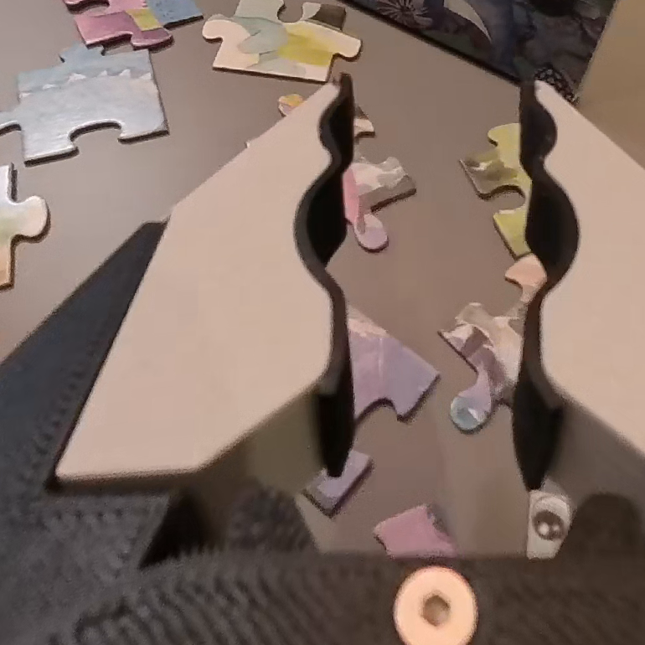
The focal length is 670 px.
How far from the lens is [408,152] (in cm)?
23.9

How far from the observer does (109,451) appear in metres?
0.074

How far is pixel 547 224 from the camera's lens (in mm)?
101

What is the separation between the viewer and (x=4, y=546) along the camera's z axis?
0.229 feet

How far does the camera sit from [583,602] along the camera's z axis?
55 millimetres

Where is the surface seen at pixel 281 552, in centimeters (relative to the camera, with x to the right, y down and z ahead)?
(-0.2, 1.8, 6.5)

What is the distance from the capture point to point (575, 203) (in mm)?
91

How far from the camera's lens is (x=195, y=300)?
87 mm

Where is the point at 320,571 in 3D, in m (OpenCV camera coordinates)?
(0.001, 0.018, 0.060)

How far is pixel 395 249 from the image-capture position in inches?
8.74

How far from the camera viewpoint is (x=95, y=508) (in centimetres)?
7.1
